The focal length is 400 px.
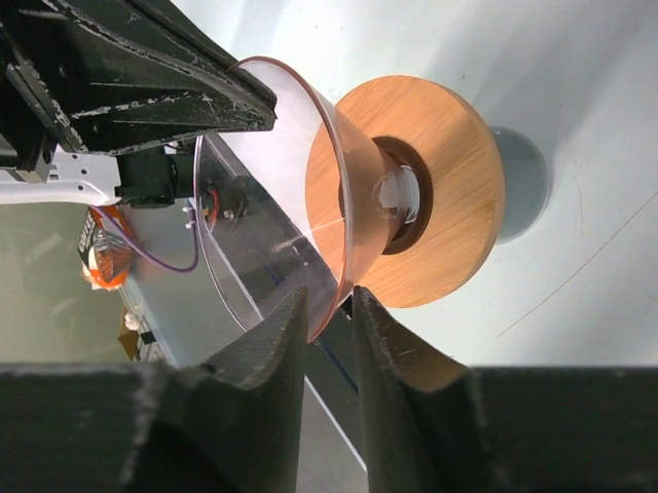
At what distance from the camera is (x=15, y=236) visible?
222.1 centimetres

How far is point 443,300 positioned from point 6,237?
2641mm

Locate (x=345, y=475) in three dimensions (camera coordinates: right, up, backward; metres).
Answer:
(0.015, -0.277, -0.488)

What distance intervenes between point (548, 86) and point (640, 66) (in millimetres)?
50

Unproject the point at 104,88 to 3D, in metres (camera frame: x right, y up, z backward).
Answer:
(-0.088, 0.062, -0.153)

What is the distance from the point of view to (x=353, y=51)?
384mm

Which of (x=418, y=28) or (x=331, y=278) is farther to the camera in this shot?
(x=418, y=28)

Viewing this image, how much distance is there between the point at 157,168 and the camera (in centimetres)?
50.6

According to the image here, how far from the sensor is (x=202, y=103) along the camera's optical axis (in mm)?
168

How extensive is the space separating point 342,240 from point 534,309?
17.3 centimetres

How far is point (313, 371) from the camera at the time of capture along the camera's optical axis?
499 mm

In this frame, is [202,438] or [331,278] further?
[331,278]

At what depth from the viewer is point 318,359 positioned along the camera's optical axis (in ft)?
1.602

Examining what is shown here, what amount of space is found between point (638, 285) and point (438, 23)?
0.243 m

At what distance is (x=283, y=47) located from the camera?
0.452m

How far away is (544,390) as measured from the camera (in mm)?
33

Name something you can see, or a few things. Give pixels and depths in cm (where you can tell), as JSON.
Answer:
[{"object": "ring", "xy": [463, 185]}, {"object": "cup", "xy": [355, 185]}, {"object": "funnel", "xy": [278, 175], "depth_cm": 22.3}]

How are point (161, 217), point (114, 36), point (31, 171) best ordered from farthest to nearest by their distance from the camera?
point (161, 217) > point (31, 171) > point (114, 36)
